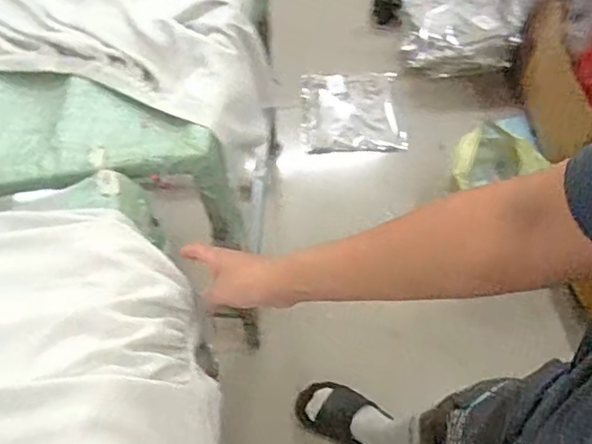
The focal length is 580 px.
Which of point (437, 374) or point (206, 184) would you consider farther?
point (437, 374)

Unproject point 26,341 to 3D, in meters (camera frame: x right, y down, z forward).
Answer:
(-0.263, 0.117, 0.565)

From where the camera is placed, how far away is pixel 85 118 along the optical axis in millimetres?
800

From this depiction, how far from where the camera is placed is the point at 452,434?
0.682 metres

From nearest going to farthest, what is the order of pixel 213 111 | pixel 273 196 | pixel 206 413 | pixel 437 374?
pixel 206 413 < pixel 213 111 < pixel 437 374 < pixel 273 196

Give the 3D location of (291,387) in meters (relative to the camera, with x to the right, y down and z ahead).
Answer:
(-0.009, 0.377, 1.320)

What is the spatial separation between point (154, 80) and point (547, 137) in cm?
102.2

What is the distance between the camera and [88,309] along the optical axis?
22.62 inches

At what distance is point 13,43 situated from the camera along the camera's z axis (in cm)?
92.8

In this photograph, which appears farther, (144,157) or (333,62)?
(333,62)

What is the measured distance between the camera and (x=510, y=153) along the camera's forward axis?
131.9 centimetres

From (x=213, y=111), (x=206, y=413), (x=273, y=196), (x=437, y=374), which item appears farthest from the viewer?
(x=273, y=196)

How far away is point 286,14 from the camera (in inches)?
68.98

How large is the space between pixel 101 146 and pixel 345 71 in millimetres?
1092

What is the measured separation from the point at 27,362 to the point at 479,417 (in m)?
0.475

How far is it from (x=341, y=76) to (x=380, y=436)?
101.1 centimetres

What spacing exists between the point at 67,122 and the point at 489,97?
52.05 inches

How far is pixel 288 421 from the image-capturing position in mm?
1302

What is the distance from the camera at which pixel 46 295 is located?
0.593m

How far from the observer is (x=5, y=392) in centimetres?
54.0

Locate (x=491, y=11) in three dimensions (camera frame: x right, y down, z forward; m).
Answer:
(0.555, -0.595, 1.642)

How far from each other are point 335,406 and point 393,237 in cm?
85.9

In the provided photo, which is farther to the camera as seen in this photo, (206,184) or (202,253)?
(206,184)
